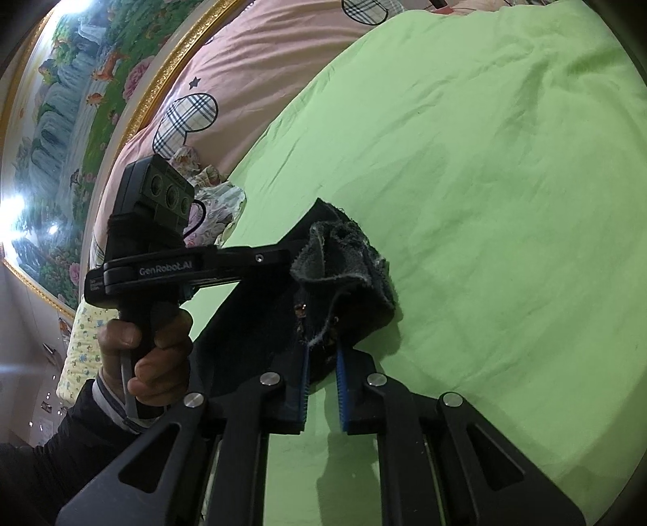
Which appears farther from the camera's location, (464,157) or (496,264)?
(464,157)

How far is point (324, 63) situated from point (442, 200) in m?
0.54

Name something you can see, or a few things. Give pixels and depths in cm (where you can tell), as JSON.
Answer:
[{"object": "pants", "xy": [348, 275]}, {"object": "gold-framed painting", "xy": [61, 101]}, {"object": "green sheet", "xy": [485, 182], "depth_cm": 9.5}]

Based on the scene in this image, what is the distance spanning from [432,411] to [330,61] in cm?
63.1

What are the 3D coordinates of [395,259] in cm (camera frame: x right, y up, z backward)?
(3.8, 0.3, -12.2)

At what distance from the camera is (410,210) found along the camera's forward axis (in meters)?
0.13

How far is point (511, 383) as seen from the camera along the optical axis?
5.7cm

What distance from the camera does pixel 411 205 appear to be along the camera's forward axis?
0.13 meters

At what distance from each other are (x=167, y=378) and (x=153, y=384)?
1.2cm

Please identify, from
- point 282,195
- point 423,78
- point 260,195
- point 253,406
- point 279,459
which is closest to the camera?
point 253,406

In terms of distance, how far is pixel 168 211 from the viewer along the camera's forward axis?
0.16 m

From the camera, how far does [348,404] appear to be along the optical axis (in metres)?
0.07

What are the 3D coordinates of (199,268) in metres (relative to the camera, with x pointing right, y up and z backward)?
(-0.069, -0.001, -0.132)

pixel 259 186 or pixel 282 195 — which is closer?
pixel 282 195

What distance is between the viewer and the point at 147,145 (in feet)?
1.60

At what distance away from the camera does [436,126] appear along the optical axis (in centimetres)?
13.9

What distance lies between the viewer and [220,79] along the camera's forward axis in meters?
0.44

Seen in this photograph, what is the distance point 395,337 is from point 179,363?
0.14m
